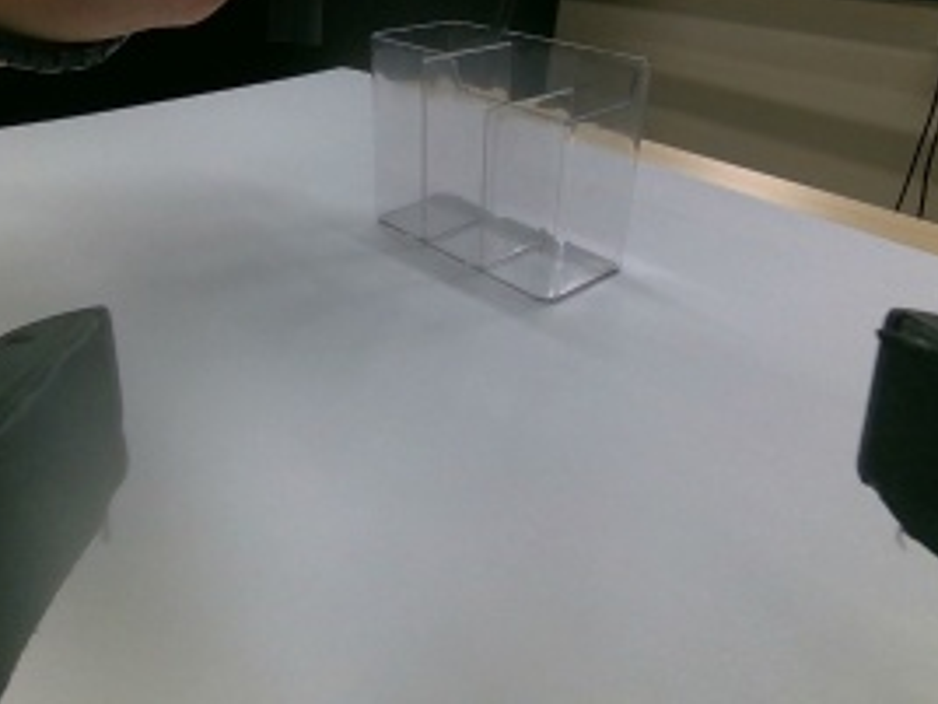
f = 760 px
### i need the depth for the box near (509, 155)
About 0.326 m.

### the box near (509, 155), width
The box near (509, 155): about 0.128 m.

